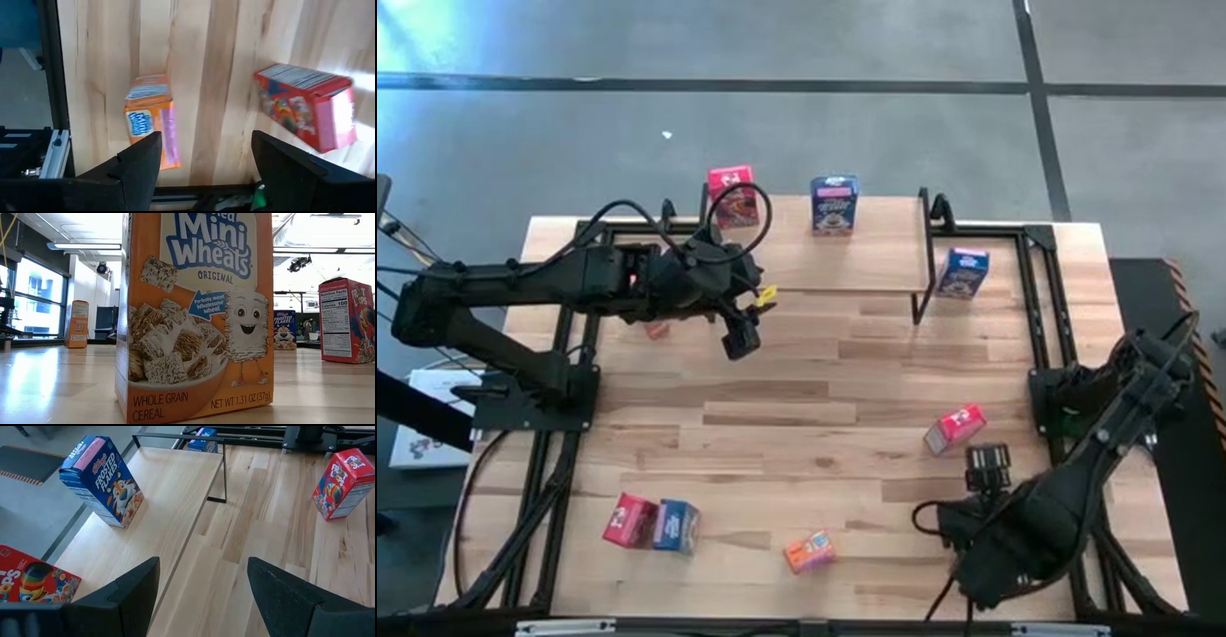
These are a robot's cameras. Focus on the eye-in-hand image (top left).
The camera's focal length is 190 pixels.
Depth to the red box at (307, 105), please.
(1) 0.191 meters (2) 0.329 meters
1
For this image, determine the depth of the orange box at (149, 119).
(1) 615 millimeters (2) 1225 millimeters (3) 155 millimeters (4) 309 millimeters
3
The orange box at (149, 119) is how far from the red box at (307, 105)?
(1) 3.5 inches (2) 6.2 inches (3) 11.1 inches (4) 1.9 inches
2
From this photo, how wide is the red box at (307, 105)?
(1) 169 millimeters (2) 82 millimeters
2
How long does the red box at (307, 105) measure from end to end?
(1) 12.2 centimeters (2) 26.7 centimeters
1
